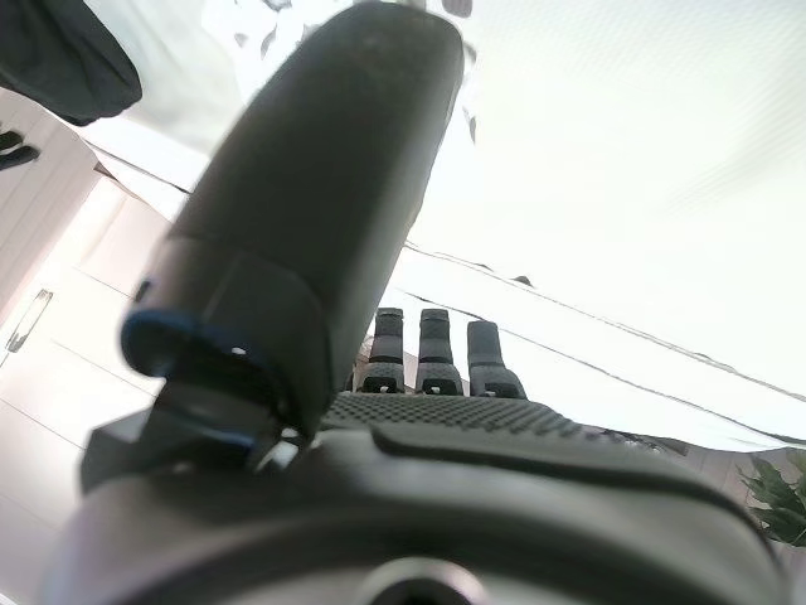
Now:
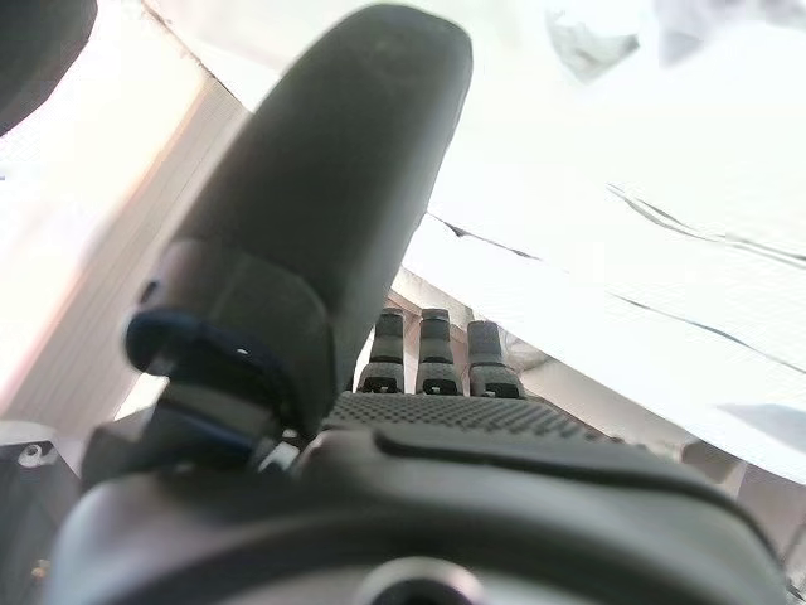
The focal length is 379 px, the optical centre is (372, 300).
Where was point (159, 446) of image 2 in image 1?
on the gripper
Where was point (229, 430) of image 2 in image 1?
on the gripper
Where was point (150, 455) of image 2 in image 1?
on the gripper
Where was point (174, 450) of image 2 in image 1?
on the gripper
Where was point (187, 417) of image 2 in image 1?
on the gripper
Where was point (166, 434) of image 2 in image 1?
on the gripper
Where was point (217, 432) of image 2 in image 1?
on the gripper
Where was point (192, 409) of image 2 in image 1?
on the gripper
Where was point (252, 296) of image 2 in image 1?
on the gripper
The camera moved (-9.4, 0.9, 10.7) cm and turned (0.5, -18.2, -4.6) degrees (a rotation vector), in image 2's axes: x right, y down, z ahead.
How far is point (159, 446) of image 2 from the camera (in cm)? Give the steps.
In image 1: it moves with the camera, so can't triangulate
Estimated depth: about 4.9 cm
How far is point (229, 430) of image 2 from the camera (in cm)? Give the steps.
In image 1: it moves with the camera, so can't triangulate
Estimated depth: about 5.0 cm
